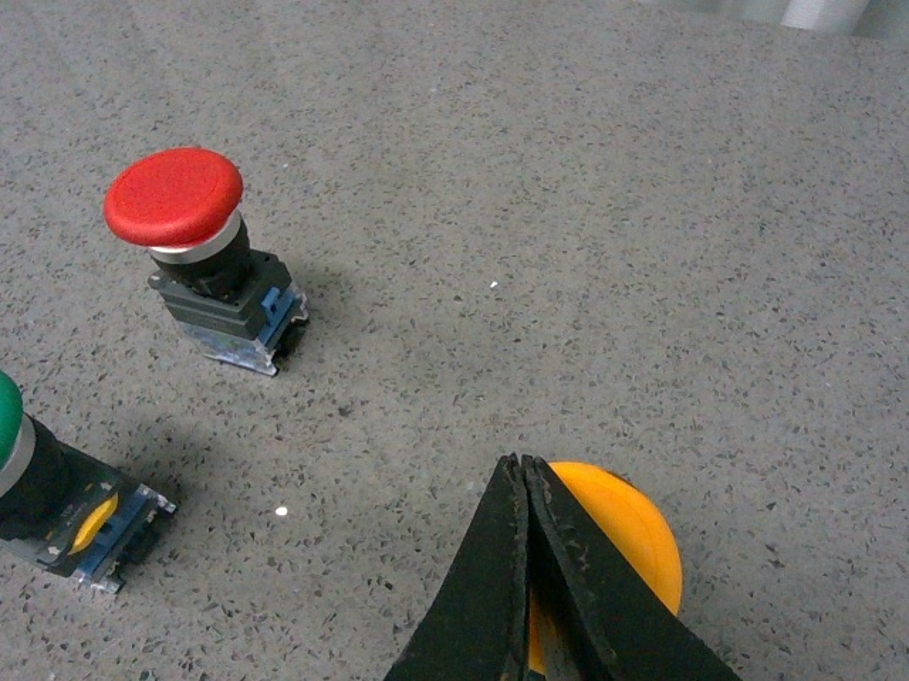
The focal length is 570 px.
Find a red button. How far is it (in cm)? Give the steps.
Location: (175, 197)
Edge pixels: (105, 197), (240, 197)
Size in pixels = 240 − 105 = 135 px
True size ≈ 3.7 cm
Depth = focal length × true size ÷ size in pixels = 570 × 3.7 ÷ 135 = 15.6 cm
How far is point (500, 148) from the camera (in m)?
0.290
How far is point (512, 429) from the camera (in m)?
0.202
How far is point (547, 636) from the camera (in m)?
0.079
